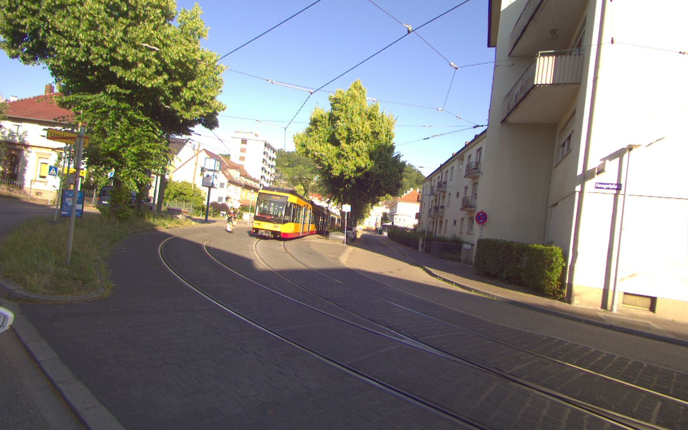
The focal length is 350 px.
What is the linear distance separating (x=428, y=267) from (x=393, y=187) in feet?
43.8

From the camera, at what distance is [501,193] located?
52.9ft

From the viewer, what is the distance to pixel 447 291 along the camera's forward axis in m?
10.7

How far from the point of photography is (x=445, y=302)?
875 cm

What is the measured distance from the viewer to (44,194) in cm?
3342

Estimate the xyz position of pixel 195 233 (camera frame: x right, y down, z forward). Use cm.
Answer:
(-860, 48, 2026)

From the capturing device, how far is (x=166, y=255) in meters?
10.3

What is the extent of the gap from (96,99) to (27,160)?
2802 centimetres

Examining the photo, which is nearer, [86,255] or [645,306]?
[86,255]

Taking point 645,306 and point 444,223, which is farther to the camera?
point 444,223

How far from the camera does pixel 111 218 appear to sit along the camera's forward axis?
612 inches

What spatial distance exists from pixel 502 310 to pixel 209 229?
70.8 feet

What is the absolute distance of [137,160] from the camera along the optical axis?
1628 centimetres

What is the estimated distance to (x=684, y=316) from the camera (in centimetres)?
958

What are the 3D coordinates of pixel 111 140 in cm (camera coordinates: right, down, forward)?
(-984, -342, 1487)

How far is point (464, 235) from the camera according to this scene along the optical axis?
32.2 meters

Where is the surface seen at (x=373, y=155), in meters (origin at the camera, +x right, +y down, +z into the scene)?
(2.63, -6.14, 32.79)

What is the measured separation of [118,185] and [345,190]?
19.6 meters

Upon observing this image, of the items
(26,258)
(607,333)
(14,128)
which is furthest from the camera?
(14,128)

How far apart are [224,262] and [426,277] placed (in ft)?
25.4

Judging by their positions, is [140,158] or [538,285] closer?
[538,285]

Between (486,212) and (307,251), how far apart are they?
8641mm

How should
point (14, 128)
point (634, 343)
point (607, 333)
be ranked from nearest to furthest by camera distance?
point (634, 343)
point (607, 333)
point (14, 128)
